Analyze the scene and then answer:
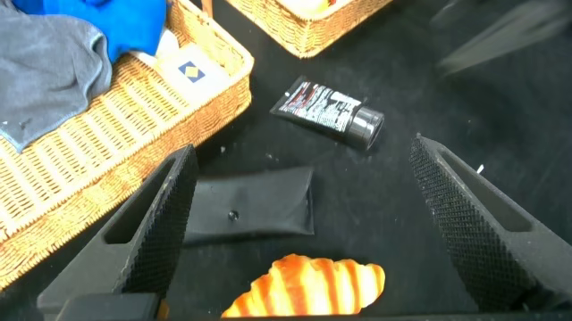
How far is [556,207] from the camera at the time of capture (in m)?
0.35

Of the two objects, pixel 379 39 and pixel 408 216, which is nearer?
pixel 408 216

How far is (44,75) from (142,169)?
0.17m

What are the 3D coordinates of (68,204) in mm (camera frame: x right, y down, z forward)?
(-183, 39, 247)

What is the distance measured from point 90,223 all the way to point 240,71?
8.66 inches

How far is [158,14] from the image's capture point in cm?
33.7

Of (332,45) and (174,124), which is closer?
(174,124)

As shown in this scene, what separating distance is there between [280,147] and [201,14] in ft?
0.60

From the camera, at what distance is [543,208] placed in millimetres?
346

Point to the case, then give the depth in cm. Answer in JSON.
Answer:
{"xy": [250, 207], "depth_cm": 28.2}

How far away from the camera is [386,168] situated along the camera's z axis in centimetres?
35.1

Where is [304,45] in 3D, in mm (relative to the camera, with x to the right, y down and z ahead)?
(33, -159, 399)

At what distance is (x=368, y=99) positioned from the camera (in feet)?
1.30

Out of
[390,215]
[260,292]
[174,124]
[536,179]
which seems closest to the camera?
[260,292]

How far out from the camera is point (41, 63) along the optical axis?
12.98 inches

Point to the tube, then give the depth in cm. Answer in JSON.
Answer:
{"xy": [329, 111], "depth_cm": 34.0}

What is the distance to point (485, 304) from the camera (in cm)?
7.8

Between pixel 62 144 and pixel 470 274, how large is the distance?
1.257ft

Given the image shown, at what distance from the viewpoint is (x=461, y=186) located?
0.09m
